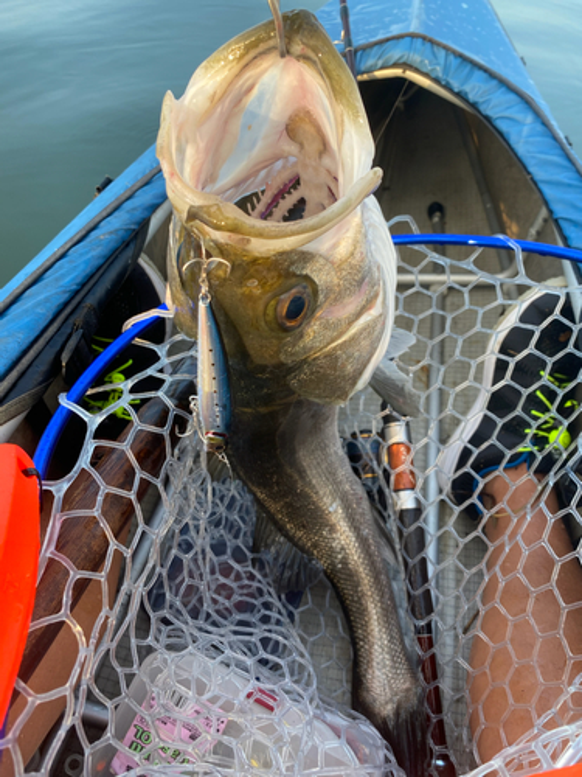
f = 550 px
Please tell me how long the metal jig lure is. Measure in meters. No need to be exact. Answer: 0.10
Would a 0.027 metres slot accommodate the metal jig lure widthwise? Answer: yes
